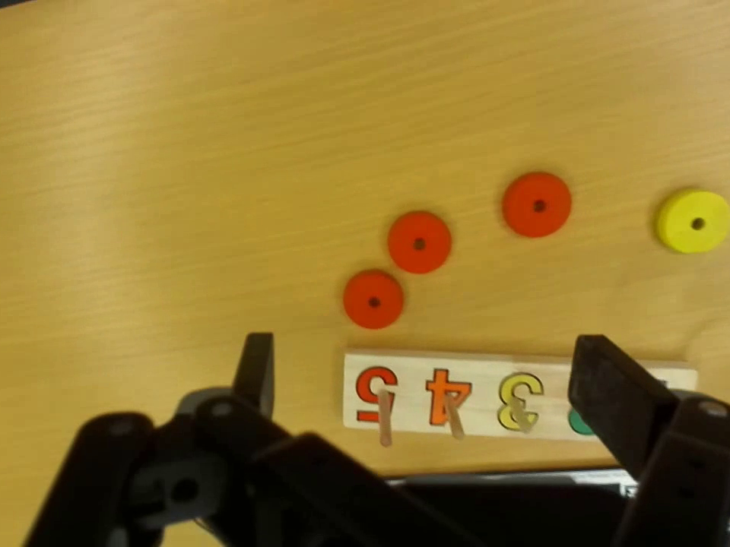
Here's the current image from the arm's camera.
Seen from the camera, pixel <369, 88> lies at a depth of 0.31 meters.
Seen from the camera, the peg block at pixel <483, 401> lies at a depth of 0.36 meters.
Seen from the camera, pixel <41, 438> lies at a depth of 0.39 meters.
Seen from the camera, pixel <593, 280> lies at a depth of 0.35 meters.
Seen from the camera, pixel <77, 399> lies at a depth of 0.38 meters.
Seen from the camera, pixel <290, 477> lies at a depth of 0.09 meters.
